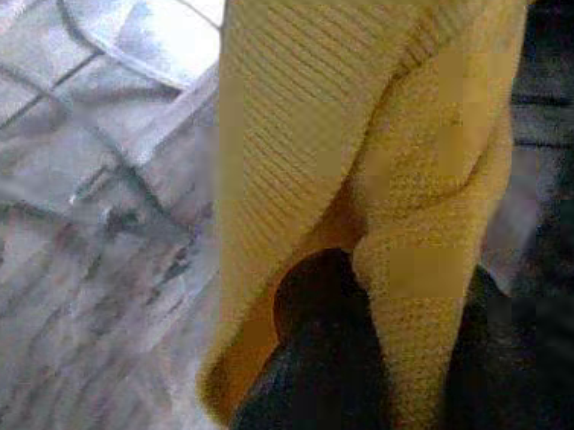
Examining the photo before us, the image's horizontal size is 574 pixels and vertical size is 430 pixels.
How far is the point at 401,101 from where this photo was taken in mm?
67

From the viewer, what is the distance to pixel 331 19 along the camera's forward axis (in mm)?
69

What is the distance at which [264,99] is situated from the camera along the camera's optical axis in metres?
0.08

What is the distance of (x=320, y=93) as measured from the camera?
0.237ft

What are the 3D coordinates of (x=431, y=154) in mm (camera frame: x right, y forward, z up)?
(16, 66, 6)

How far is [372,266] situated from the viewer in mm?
69

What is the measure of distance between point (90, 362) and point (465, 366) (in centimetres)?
90.1

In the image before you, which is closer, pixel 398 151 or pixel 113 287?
pixel 398 151

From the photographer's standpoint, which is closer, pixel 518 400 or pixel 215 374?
pixel 518 400

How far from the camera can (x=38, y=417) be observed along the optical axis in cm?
83.6

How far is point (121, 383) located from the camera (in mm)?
862

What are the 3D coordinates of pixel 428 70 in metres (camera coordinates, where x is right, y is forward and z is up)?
(0.015, 0.065, 0.015)

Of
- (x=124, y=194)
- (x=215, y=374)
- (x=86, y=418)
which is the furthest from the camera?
(x=124, y=194)

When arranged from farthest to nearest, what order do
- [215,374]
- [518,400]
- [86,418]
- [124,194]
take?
1. [124,194]
2. [86,418]
3. [215,374]
4. [518,400]

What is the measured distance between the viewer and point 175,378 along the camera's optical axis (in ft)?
2.83

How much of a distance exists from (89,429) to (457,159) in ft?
2.80

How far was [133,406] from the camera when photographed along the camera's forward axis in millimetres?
837

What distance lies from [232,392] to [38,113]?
1318 millimetres

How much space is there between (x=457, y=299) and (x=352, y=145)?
21mm

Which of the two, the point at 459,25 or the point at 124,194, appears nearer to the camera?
the point at 459,25

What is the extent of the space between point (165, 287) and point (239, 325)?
0.91 m

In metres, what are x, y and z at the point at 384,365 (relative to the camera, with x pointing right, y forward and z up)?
(0.010, 0.064, -0.016)
